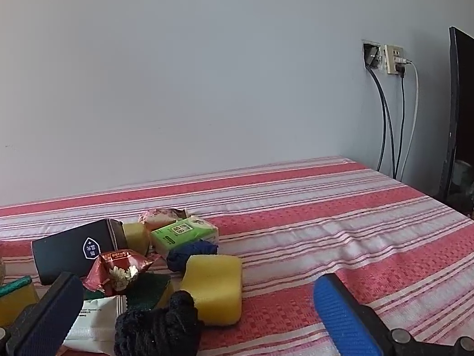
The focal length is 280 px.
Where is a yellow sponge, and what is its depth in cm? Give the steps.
Location: (215, 287)
Edges: (183, 290), (241, 290)
Apparent span = 241 - 183 = 58 px
True span: about 4.7 cm
Depth = focal length * true span / apparent span = 280 * 4.7 / 58 = 22.7 cm
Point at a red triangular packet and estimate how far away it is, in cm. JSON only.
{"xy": [117, 269], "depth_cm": 21.0}
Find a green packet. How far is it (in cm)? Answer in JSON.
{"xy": [183, 233], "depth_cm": 31.5}
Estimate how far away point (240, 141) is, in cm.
58.9
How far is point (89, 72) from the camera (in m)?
0.485
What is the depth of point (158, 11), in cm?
46.5
